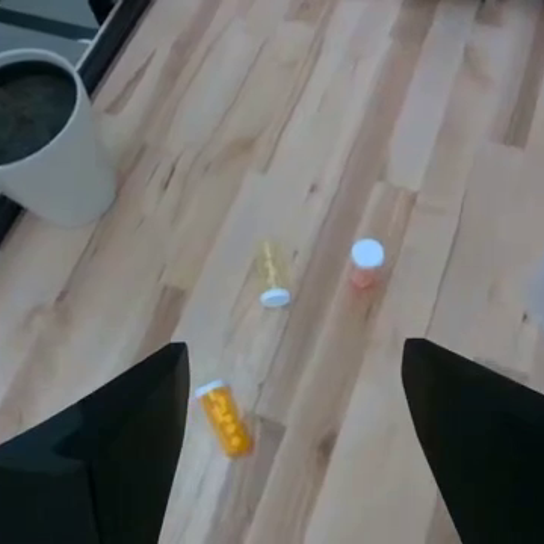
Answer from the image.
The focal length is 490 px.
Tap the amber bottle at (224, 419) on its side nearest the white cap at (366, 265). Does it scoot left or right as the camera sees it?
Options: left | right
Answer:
left
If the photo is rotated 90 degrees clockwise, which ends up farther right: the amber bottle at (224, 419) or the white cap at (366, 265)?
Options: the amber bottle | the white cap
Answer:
the white cap
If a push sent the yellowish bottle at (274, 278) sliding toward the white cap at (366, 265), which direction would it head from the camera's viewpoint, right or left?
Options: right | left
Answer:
right
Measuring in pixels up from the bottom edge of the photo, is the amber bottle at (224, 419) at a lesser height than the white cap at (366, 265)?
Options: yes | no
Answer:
yes
